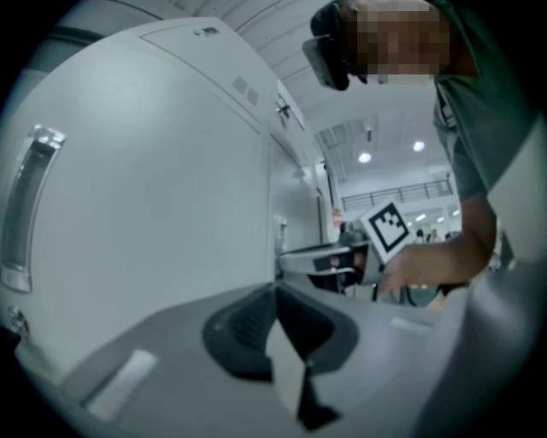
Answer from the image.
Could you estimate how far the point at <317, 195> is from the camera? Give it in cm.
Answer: 46.2 centimetres
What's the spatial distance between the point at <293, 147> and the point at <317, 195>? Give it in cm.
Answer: 19.8 centimetres
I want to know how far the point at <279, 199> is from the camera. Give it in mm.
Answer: 236 millimetres
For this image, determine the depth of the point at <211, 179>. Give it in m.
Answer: 0.129 metres
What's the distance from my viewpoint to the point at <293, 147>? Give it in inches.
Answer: 13.5 inches
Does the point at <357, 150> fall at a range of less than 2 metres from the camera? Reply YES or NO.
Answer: NO
